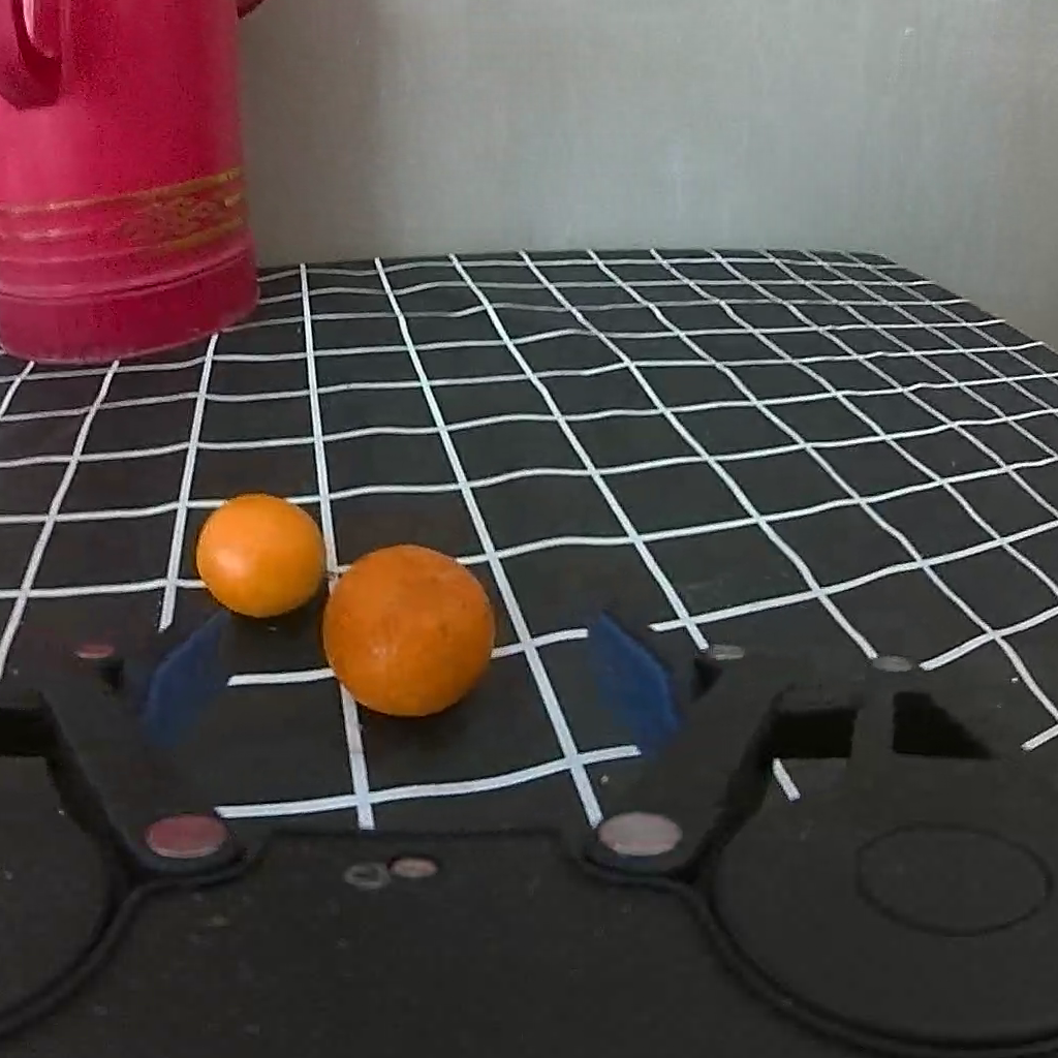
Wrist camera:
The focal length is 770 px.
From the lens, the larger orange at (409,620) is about 0.154 m away.
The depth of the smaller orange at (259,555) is 0.181 m.
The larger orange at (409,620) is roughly 0.036 m across.
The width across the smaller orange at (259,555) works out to 0.032 m.
